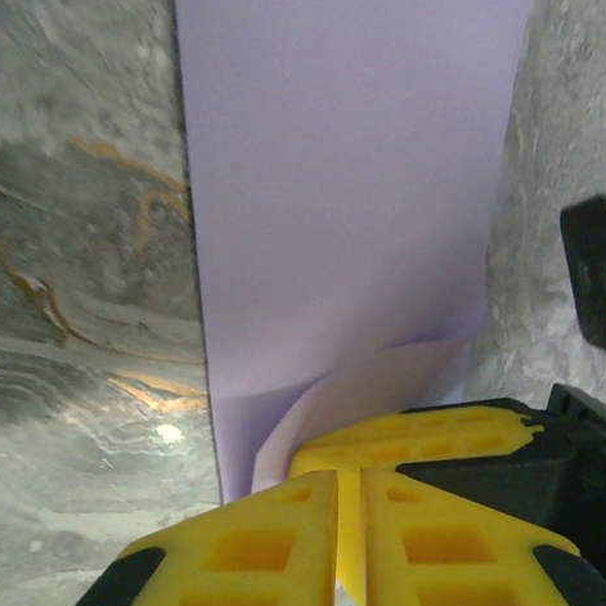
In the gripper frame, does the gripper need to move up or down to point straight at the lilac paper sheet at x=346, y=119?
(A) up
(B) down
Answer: (A) up
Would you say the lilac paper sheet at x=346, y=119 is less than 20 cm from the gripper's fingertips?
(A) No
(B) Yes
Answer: (B) Yes
